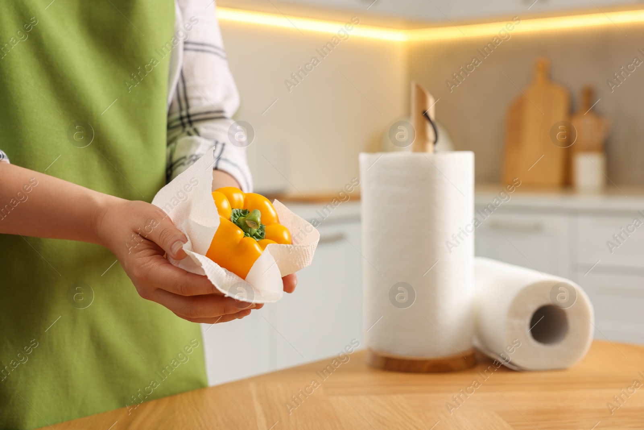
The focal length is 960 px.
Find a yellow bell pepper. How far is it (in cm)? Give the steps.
Position in the image: (243, 229)
Endpoints: (236, 274), (250, 193)
Span in the image = √((250 − 236)² + (274 − 193)²) = 82 px
Physical span ≈ 8.2 cm
Depth = focal length × physical span / span in the image = 960 × 8.2 / 82 = 96.0 cm
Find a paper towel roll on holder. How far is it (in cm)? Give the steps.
Position in the image: (423, 362)
Endpoints: (420, 370), (423, 89)
Span in the image = √((423 − 420)² + (370 − 89)²) = 281 px
Physical span ≈ 33.3 cm
Depth = focal length × physical span / span in the image = 960 × 33.3 / 281 = 113.8 cm
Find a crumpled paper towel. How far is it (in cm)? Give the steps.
Position in the image: (205, 226)
Endpoints: (161, 189), (285, 275)
Span in the image = √((285 − 161)² + (275 − 189)²) = 151 px
Physical span ≈ 14.3 cm
Depth = focal length × physical span / span in the image = 960 × 14.3 / 151 = 90.9 cm
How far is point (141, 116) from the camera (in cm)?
111.5
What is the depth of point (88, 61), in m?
1.09
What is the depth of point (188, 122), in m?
1.19
